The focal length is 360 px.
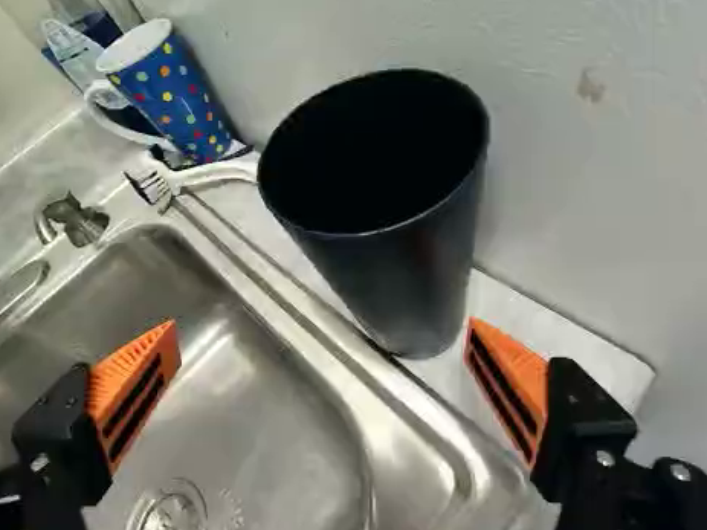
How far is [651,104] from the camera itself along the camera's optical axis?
0.126 metres

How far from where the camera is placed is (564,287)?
0.235 m

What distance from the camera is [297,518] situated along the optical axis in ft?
1.377

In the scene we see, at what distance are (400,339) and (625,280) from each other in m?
0.117

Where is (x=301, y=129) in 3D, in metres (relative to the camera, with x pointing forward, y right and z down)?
(0.165, -0.024, -0.063)

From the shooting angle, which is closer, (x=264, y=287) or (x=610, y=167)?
(x=610, y=167)

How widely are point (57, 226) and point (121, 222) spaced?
0.106 metres

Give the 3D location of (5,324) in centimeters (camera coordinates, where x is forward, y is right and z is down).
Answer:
(38.6, -40.3, 7.0)

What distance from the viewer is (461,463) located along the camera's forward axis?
227 mm

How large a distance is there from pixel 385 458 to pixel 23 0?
518 mm

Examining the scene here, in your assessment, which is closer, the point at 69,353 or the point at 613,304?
the point at 613,304

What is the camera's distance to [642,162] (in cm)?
14.4

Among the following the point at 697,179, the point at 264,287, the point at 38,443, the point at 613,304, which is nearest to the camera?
the point at 38,443

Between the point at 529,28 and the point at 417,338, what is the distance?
0.509 feet

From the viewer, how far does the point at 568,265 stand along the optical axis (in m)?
0.217

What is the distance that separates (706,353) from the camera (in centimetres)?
19.5

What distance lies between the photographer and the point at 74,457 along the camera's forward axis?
0.105 meters

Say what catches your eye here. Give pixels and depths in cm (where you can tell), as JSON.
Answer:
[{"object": "fork", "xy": [168, 180], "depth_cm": 39.8}, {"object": "blue dotted mug", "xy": [162, 89], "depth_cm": 34.9}, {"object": "black cup", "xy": [390, 214]}]
